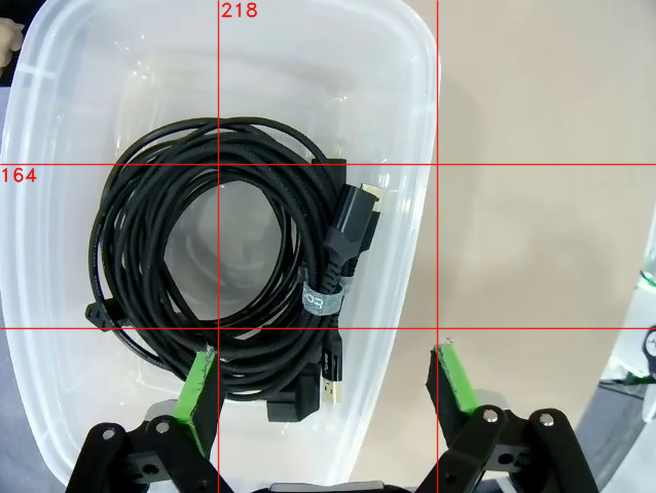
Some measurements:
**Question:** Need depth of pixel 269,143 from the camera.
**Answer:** Approximately 19 cm

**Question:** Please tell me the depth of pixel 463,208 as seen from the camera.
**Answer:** Approximately 29 cm

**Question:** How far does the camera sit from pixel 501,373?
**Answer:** Approximately 33 cm

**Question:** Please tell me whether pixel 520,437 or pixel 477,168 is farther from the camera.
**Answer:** Pixel 477,168

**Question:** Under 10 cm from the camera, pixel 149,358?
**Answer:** No

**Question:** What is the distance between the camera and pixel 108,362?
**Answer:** Approximately 26 cm

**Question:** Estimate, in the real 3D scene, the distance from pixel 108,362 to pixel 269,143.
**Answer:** Approximately 22 cm

